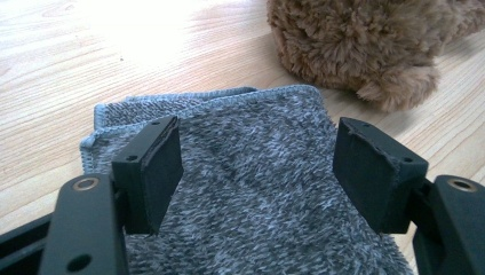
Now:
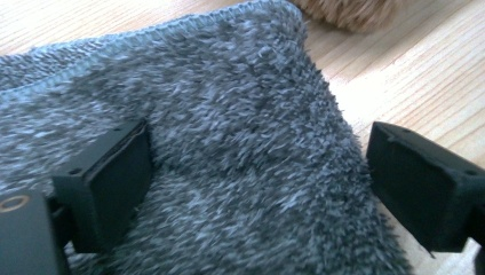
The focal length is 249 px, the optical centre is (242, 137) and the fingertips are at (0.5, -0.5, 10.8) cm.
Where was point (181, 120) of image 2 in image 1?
[256, 150]
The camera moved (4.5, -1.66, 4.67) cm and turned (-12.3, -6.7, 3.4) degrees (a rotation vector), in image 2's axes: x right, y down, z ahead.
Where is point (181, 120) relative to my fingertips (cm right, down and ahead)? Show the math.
Match in image 1: (256, 150)
Lens distortion: small
Without the rotation = (256, 150) rotated by (12.3, 6.7, -3.4) degrees = (285, 94)
Disparity in x = 285 − 181 = 104 px
Pixels from centre = 285 − 242 = 43 px
Depth = (focal length × move right − pixels from centre × move ahead) / disparity = (249 × 4.5 − 43 × 4.67) / 104 = (1120.5 − 200.81) / 104 = 919.69 / 104 = 8.8 cm
Right of the camera = (x − centre x) × depth / focal length = (181 − 242) × 8.8 / 249 = -2.2 cm
Down from the camera = (y − centre y) × depth / focal length = (120 − 137) × 8.8 / 249 = -0.6 cm
From the fingertips = (right, down, depth) − fingertips = (-2.2, -0.6, 8.8) − (0.5, -0.5, 10.8) = (-2.7, -0.1, -2.0) cm
Would the fingertips close on that exact spot? maybe
